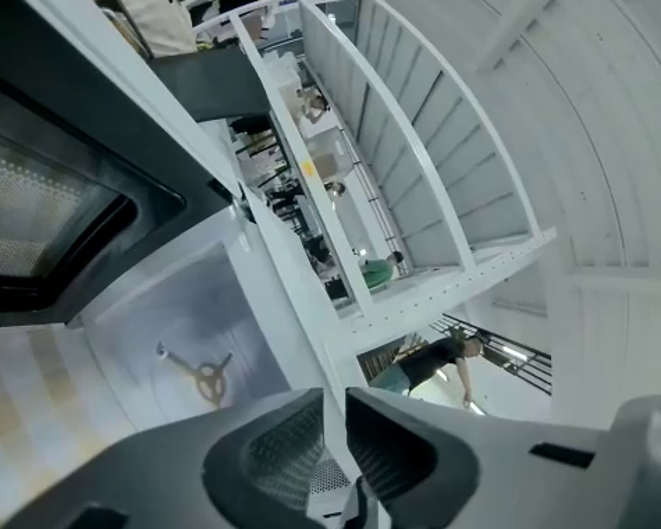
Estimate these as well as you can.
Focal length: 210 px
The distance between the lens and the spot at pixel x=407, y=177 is ninety-two centimetres.
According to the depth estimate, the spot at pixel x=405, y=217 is one hundred eight centimetres from the camera.
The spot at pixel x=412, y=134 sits seventy-five centimetres from the camera.
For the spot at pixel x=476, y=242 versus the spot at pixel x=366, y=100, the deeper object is the spot at pixel x=476, y=242.
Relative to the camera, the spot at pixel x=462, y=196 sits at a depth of one hundred twelve centimetres.
